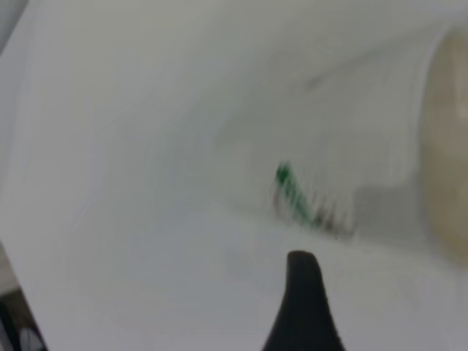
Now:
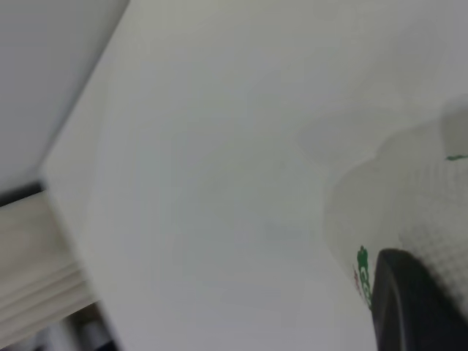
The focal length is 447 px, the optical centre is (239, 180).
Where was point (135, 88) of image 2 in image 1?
[52, 47]
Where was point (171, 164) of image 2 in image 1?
[84, 125]
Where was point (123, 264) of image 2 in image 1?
[30, 236]
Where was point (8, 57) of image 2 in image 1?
out of view
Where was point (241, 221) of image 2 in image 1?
[149, 181]
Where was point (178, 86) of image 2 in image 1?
[94, 44]
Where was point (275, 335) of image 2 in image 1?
[176, 296]
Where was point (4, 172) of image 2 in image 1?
out of view
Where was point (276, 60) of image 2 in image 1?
[185, 16]
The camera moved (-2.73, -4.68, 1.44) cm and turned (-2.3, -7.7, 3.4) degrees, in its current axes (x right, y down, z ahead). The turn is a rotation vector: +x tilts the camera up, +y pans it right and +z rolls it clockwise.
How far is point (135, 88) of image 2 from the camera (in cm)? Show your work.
Same point in image 1: (52, 47)
Lens distortion: small
Corrected for the turn = (52, 47) rotated by (2.3, 7.7, -3.4) degrees = (110, 43)
Parallax in y = 43 - 88 = -45 px
Pixels from centre = 43 - 180 = -137 px
Depth = (focal length * move down - pixels from centre * move ahead) / parallax = (447 * (-4.68) - (-137) * 1.44) / (-45) = (-2091.96 - (-197.28)) / (-45) = -1894.68 / (-45) = 42.1 cm
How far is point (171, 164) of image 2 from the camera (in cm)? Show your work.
Same point in image 1: (84, 125)
Lens distortion: small
Corrected for the turn = (84, 125) rotated by (2.3, 7.7, -3.4) degrees = (145, 116)
Parallax in y = 116 - 164 = -48 px
Pixels from centre = 116 - 180 = -64 px
Depth = (focal length * move down - pixels from centre * move ahead) / parallax = (447 * (-4.68) - (-64) * 1.44) / (-48) = (-2091.96 - (-92.16)) / (-48) = -1999.8 / (-48) = 41.7 cm
